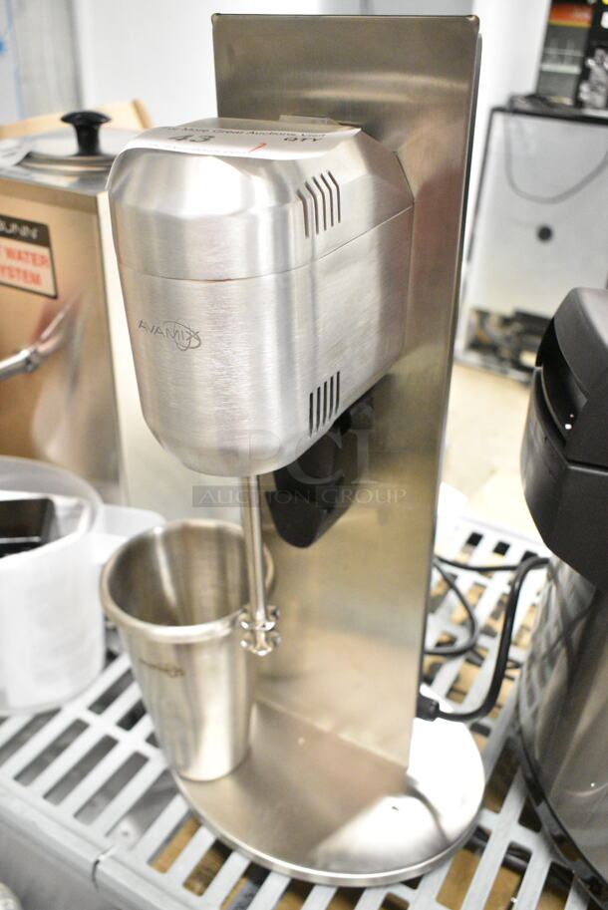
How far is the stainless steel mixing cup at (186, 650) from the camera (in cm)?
56.1
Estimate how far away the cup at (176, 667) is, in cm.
56.1
